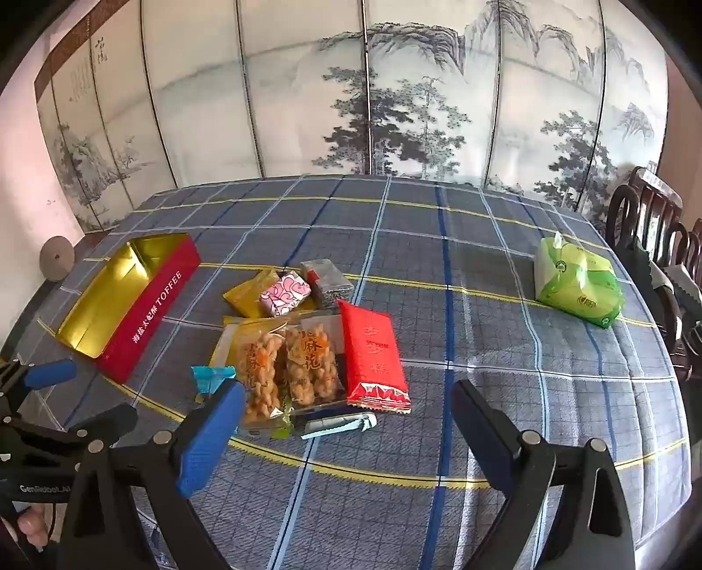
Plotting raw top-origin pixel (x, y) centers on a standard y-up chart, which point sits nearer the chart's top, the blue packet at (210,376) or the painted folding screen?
The blue packet.
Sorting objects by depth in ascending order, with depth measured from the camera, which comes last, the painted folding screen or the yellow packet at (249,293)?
The painted folding screen.
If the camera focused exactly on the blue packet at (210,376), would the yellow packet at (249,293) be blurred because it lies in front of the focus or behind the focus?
Behind the focus.
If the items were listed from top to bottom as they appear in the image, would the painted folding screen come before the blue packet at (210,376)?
Yes.
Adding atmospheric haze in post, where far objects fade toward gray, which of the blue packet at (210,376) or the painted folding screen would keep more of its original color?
The blue packet.
